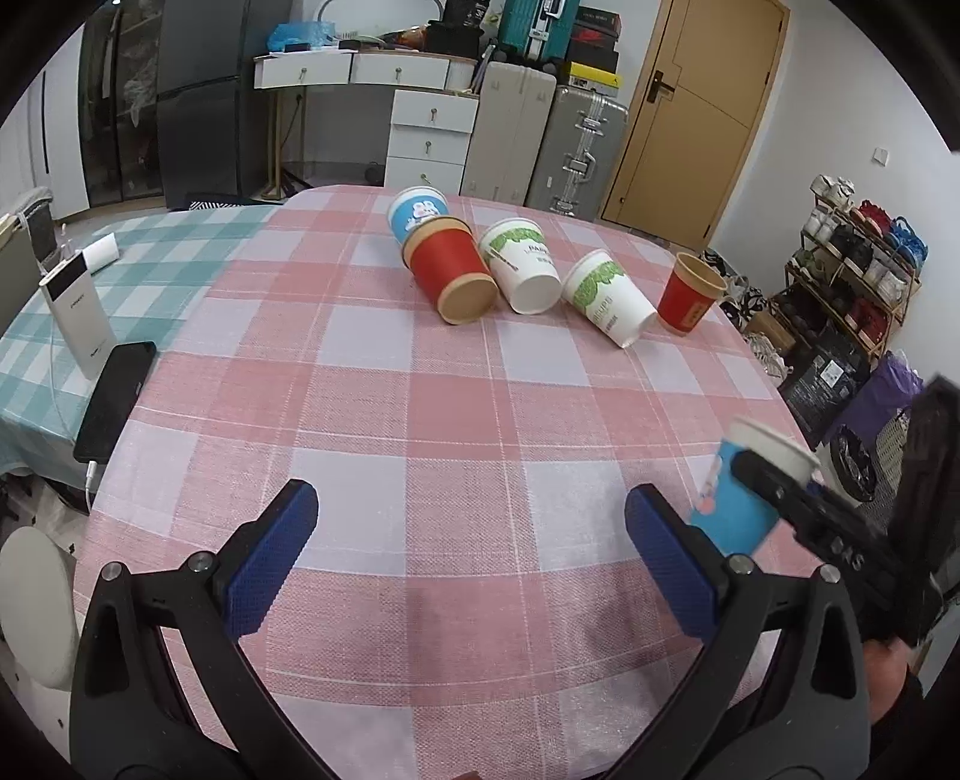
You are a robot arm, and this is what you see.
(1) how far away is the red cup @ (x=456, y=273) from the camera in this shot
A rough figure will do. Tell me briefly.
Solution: Roughly 300mm.
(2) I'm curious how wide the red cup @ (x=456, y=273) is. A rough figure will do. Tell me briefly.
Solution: Around 61mm, I'd say.
